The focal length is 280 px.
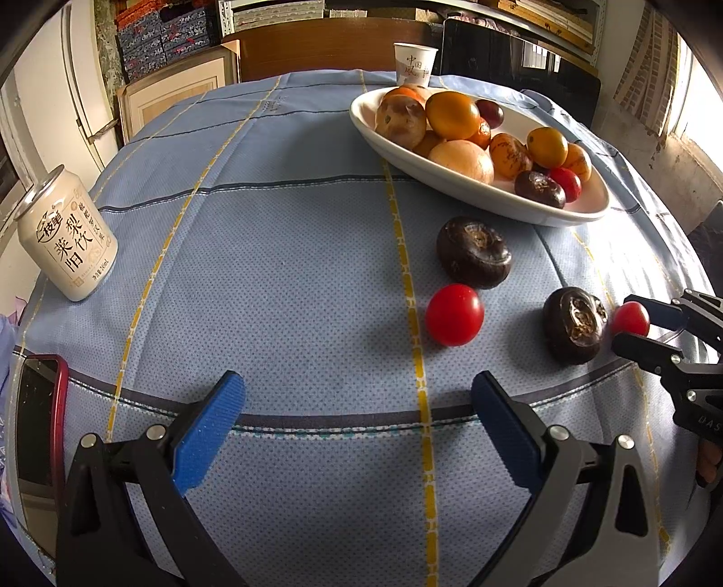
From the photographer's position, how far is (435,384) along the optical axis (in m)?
0.115

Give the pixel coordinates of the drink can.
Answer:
(68,235)

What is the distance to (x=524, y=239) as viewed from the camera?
6.48 inches

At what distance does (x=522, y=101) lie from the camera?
1.353 ft

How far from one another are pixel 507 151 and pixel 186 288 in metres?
0.245

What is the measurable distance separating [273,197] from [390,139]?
3.61 inches

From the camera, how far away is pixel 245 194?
18.6 cm

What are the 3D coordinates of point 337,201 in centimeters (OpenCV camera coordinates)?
(-1.3, -6.5, 17.9)

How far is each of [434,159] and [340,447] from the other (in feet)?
0.565

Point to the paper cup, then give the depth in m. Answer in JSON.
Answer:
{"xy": [414, 62], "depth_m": 0.316}

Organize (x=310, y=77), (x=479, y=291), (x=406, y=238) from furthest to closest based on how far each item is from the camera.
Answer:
(x=310, y=77) → (x=406, y=238) → (x=479, y=291)

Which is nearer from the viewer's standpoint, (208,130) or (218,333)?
(218,333)

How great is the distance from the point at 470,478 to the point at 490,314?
82 millimetres

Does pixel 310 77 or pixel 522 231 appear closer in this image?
pixel 522 231

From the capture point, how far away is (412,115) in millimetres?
155

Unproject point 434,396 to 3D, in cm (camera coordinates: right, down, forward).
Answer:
(3.3, 4.3, 11.2)

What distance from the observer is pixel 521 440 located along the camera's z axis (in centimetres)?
6.6

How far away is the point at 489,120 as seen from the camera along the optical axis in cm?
24.3

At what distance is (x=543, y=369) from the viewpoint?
4.57 inches
